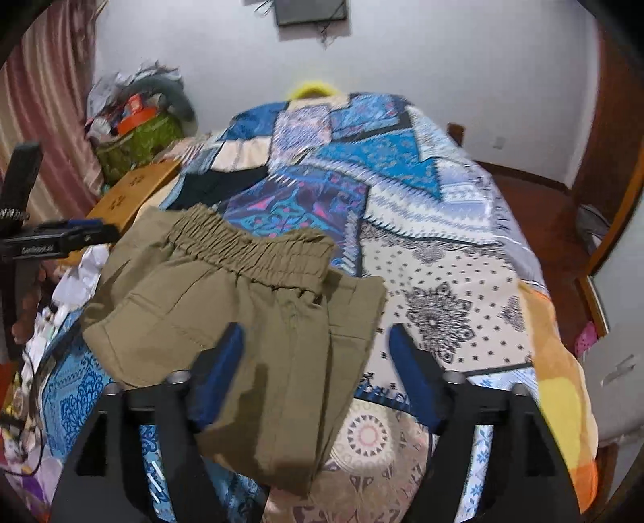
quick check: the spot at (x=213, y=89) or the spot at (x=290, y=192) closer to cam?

the spot at (x=290, y=192)

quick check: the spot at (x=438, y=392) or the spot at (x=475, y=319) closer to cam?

the spot at (x=438, y=392)

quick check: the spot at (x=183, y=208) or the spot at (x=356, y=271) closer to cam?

the spot at (x=356, y=271)

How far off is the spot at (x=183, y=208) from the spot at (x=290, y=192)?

30.3 centimetres

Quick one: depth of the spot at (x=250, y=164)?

63.1 centimetres

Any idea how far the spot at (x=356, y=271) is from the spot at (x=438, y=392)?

19.4 centimetres

